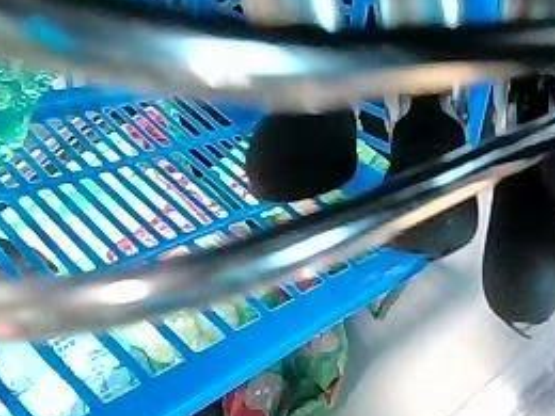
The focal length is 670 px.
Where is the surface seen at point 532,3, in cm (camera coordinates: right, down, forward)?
(4.8, -3.9, 12.4)

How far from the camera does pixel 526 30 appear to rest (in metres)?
0.110

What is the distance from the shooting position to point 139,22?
0.080 metres

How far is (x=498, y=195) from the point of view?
0.434 ft

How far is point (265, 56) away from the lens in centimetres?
8.4

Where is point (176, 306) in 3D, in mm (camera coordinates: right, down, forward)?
(-13, 13, 93)

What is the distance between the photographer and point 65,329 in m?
0.092

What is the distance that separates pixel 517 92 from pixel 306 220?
0.066 meters

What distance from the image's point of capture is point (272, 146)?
135 millimetres

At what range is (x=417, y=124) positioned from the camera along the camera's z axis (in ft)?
0.461

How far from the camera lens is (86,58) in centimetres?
7.9

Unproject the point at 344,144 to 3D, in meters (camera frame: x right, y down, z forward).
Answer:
(0.014, -0.013, 0.136)

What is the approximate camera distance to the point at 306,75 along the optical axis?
8.8cm
